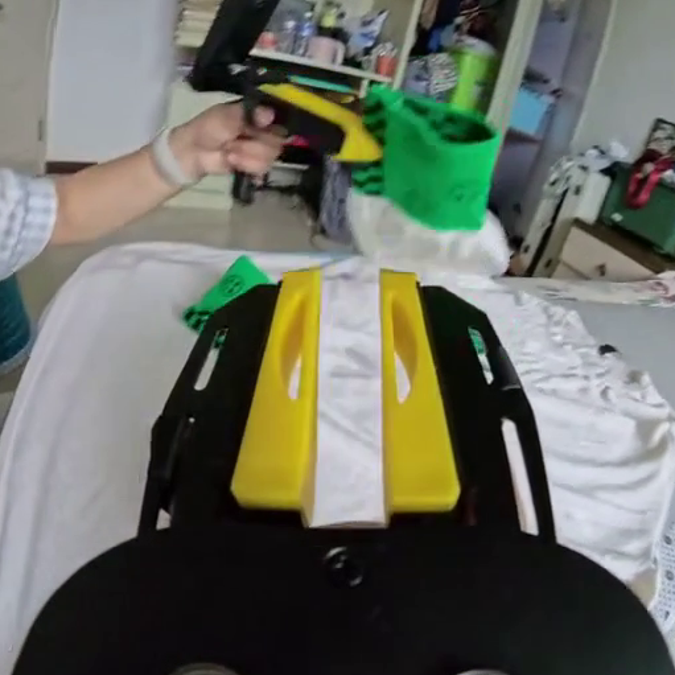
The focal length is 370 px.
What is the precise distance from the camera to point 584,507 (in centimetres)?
27.9

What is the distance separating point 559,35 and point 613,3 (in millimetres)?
557

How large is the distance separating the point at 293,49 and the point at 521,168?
76.35 inches

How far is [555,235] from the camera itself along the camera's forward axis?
72.40 inches

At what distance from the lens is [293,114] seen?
0.756 feet

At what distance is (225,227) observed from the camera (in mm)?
1919

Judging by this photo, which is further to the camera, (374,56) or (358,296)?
(374,56)

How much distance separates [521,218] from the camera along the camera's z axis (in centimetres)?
261.6

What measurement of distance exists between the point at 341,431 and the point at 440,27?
246.7cm

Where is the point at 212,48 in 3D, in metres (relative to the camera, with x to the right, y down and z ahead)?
(-0.103, -0.222, 0.227)

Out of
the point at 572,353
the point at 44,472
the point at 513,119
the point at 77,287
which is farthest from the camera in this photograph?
the point at 513,119

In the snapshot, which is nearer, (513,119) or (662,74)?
(662,74)

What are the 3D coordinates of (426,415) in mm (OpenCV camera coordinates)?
(18, 16, 75)

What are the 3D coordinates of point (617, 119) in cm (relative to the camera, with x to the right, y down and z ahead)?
(180.6, -132.8, 169.1)

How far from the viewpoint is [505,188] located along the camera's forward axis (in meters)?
2.646

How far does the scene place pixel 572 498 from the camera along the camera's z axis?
28.8 cm

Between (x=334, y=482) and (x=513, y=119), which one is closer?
(x=334, y=482)

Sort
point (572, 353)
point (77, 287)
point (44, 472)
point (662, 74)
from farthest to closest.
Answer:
point (662, 74)
point (572, 353)
point (77, 287)
point (44, 472)

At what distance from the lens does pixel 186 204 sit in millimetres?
2040

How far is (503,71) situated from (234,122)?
2.335 meters

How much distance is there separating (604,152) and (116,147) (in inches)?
120.96

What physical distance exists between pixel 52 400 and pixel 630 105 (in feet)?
9.416

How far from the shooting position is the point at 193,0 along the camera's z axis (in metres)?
1.324
